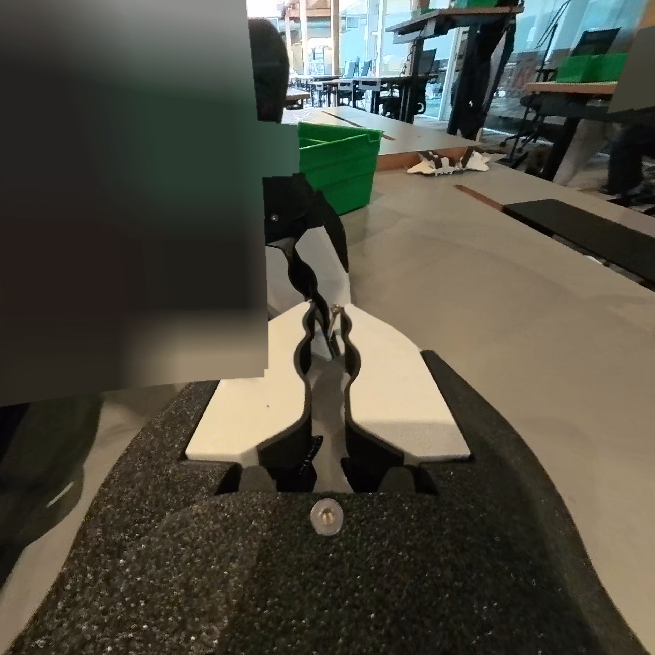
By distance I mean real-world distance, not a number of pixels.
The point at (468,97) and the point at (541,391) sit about 365.2 cm from each other.
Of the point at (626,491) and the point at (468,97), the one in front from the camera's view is the point at (626,491).
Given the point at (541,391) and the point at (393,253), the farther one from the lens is the point at (393,253).
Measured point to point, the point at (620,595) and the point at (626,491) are 5.2 cm apart.
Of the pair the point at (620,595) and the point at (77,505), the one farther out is the point at (77,505).
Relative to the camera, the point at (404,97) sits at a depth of 353.2 cm.
